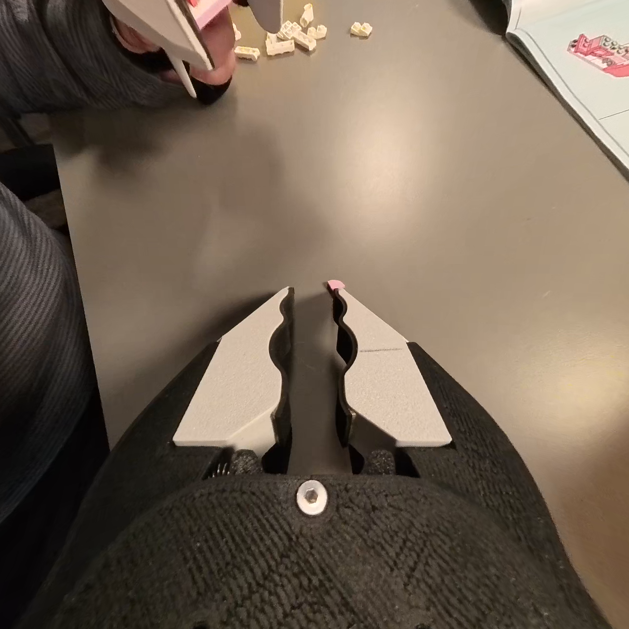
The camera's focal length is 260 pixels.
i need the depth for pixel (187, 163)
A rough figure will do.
Maybe 8 inches.
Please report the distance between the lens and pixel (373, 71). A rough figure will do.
I'd estimate 8 inches.
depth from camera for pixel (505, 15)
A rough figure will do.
8 inches, roughly.
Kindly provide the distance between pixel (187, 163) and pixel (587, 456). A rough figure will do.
Roughly 12 inches in a straight line.
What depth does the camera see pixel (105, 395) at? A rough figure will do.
Roughly 6 inches.
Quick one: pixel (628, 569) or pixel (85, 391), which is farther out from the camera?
I'd go with pixel (85, 391).
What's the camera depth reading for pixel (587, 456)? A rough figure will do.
About 5 inches.
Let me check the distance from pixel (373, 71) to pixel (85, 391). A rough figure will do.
It comes to 14 inches.
